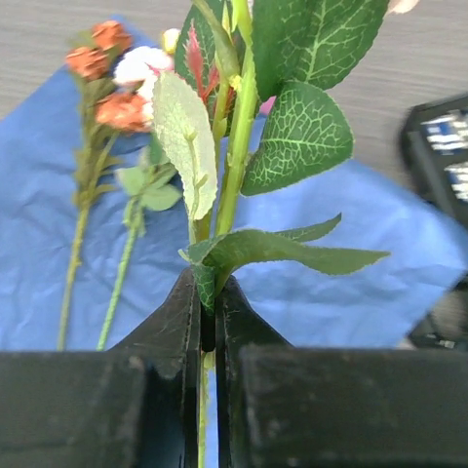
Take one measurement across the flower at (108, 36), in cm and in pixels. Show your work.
Physical span ≈ 4.9 cm
Edges: (92, 36), (131, 36)
Span in pixels = 131 - 92 = 39 px
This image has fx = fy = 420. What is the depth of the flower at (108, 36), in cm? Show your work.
Distance from the camera = focal length × physical span / span in pixels = 420 × 4.9 / 39 = 52.8 cm
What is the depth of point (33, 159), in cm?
53.3
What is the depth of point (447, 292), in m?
0.40
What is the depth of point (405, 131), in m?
0.41
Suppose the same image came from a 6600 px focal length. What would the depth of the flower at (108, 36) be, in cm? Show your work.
Distance from the camera = focal length × physical span / span in pixels = 6600 × 4.9 / 39 = 829.2 cm
